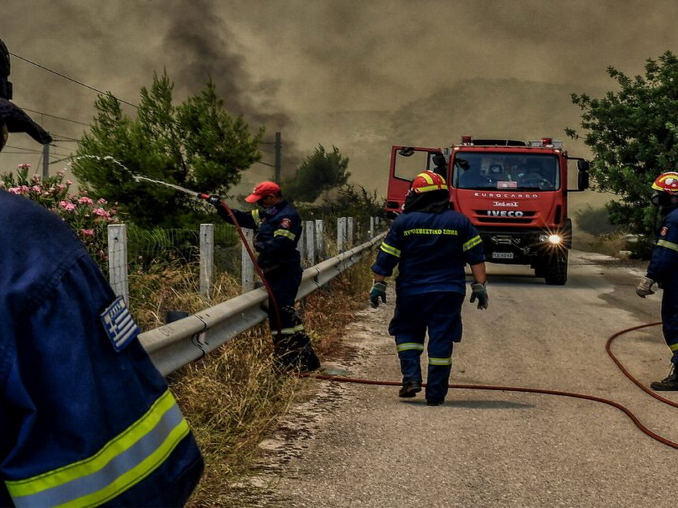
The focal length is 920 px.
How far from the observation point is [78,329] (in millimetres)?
1304

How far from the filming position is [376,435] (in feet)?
18.2

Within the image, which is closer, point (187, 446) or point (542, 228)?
point (187, 446)

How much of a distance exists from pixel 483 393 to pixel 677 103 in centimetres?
1944

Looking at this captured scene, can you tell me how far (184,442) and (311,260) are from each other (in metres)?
10.6

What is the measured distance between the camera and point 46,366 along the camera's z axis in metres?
1.28

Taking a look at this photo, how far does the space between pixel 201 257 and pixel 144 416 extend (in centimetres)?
643

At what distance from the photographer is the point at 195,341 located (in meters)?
5.29

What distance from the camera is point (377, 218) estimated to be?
92.9 ft

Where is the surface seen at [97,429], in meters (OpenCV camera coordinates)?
(-0.35, 0.25, 1.31)

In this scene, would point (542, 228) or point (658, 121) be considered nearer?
point (542, 228)

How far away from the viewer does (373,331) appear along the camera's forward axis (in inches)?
402

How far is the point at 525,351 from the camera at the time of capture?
8.86m

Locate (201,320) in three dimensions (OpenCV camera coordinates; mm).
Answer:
(-800, 387, 5332)

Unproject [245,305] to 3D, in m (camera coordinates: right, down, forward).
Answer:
(-0.68, 0.38, 6.73)

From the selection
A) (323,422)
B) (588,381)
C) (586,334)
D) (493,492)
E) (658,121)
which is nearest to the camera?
(493,492)

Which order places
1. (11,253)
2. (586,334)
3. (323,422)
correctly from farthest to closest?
(586,334) > (323,422) > (11,253)

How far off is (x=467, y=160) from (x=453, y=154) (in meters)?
0.29

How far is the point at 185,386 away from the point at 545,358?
405 centimetres

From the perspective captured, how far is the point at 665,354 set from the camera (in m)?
8.93

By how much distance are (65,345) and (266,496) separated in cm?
312

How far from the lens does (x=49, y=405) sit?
129 cm

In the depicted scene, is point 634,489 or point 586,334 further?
point 586,334
